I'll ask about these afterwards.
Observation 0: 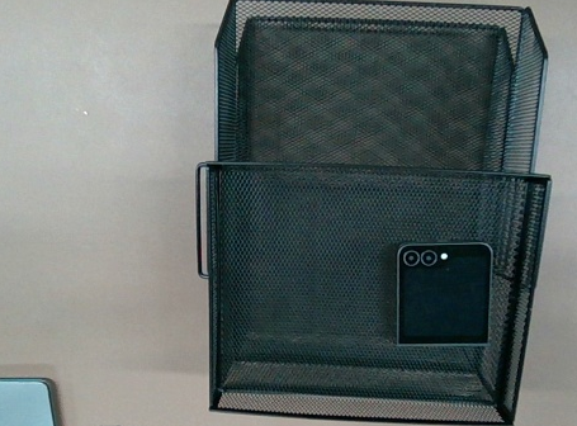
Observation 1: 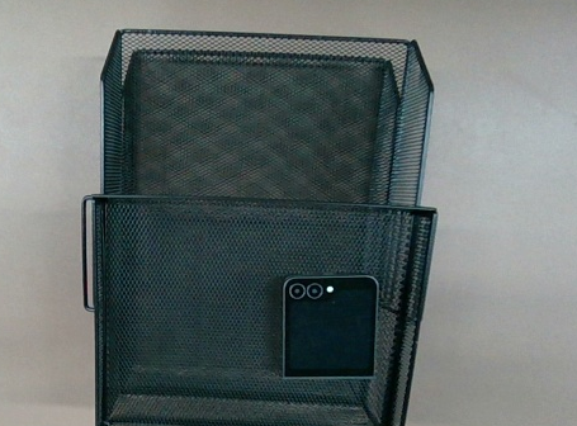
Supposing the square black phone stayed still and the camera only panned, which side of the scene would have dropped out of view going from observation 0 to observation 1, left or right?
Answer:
Left.
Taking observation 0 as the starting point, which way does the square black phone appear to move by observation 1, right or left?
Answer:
Left.
